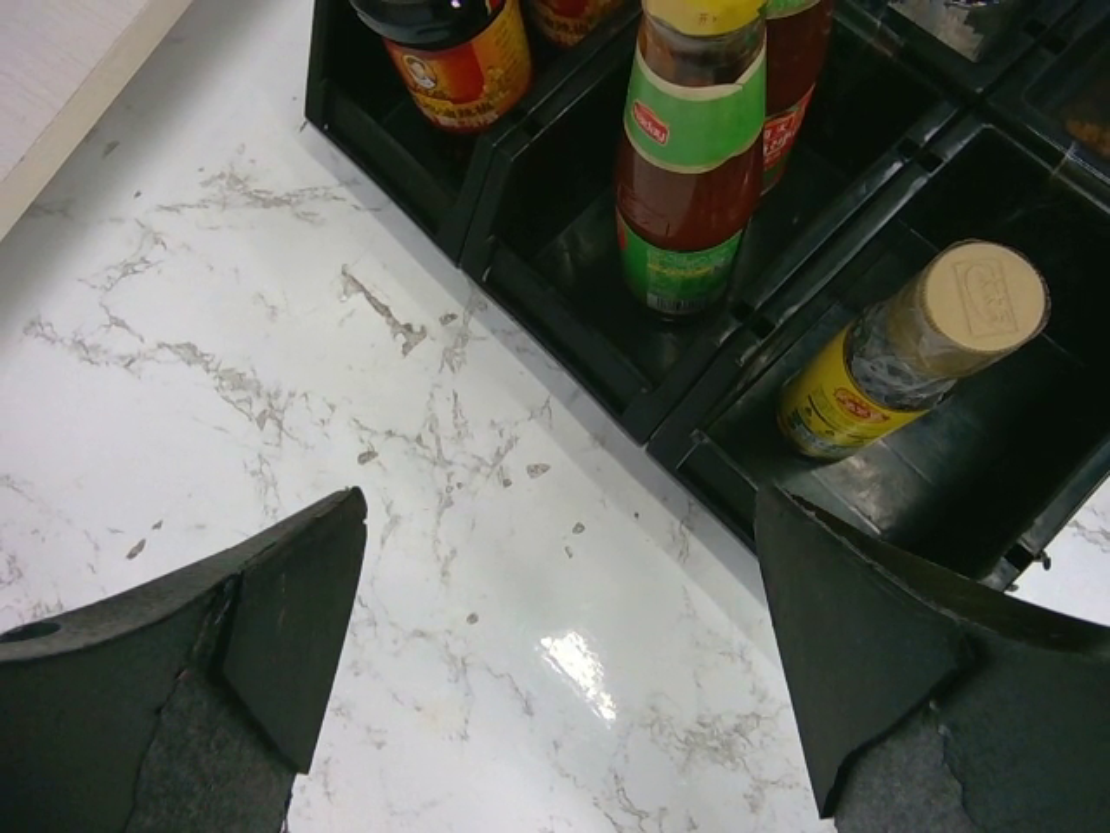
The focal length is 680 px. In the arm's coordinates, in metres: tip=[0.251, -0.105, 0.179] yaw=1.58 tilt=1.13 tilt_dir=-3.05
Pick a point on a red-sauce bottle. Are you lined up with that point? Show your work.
Red-sauce bottle: at (800, 65)
Spot straight below the gripper: (619, 547)
Gap right in the picture ≈ 0.074 m
Gap up in the picture ≈ 0.158 m
Picture right, in the arm's axes = (cos(yaw), sin(yaw)) = (cos(1.58), sin(1.58)) = (-0.009, 1.000)
Picture up, in the arm's axes = (-sin(yaw), cos(yaw)) = (-1.000, -0.009)
Move = gap right × picture right + gap up × picture up = 0.074 × (-0.009, 1.000) + 0.158 × (-1.000, -0.009) = (-0.159, 0.073) m
Goal = tip + move = (0.251, -0.105) + (-0.159, 0.073) = (0.092, -0.032) m
Distance to move = √((-0.159)² + 0.073²) = 0.175 m
Lined up (within 0.02 m)? 0.175 ≥ 0.02, so no
